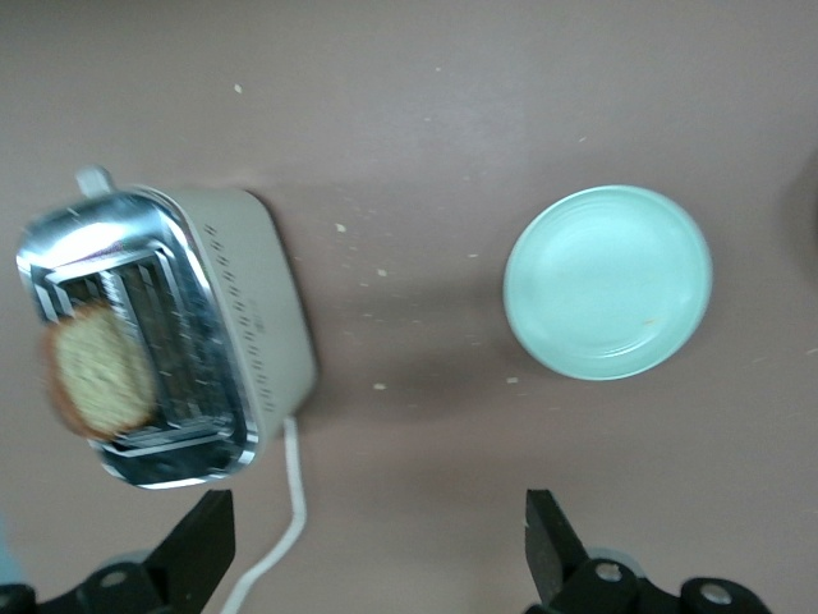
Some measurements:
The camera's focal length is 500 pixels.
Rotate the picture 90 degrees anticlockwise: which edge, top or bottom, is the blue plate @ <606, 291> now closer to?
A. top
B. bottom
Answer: A
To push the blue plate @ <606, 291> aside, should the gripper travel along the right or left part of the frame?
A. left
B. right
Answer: B
